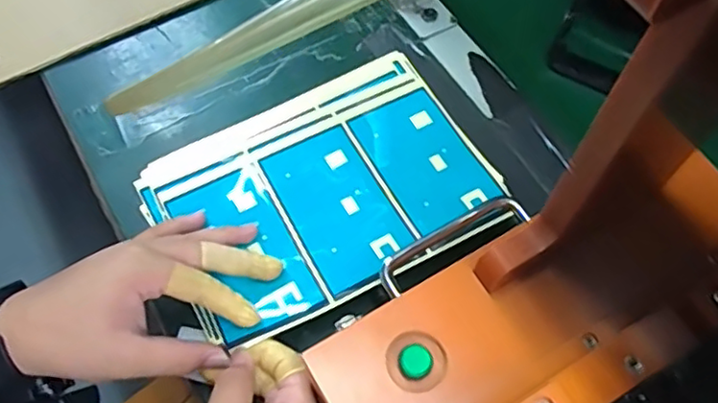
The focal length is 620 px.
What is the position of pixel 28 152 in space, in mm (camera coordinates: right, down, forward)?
(-842, -126, 1591)

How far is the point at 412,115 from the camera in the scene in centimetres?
49.5

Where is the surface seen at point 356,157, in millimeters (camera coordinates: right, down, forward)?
(-2, -33, 475)

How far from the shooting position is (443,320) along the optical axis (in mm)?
324

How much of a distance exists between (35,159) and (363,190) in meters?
1.42

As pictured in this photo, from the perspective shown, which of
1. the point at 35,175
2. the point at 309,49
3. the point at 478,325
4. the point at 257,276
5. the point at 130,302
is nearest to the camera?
the point at 478,325

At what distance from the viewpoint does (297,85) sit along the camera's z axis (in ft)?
1.78

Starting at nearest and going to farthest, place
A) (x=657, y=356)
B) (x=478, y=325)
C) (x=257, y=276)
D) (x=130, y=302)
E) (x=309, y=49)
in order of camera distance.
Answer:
(x=657, y=356) → (x=478, y=325) → (x=130, y=302) → (x=257, y=276) → (x=309, y=49)

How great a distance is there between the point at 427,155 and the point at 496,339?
189mm

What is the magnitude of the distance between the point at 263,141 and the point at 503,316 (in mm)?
242

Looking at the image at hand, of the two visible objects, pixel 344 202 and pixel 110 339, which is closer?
pixel 110 339

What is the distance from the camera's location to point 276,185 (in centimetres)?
46.6

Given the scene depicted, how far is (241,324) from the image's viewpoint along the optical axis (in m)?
0.40

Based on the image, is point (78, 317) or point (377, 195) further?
point (377, 195)

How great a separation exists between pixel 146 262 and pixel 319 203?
0.442 ft

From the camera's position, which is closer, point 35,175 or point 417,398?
point 417,398

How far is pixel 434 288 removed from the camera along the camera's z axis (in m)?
0.33

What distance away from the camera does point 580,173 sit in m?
0.26

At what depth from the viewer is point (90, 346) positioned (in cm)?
34.8

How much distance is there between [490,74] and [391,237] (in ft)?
0.67

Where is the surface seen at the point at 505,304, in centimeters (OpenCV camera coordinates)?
(7.7, 5.4, 32.8)

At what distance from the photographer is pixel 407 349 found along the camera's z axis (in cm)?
31.4

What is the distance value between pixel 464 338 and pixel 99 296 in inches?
7.98
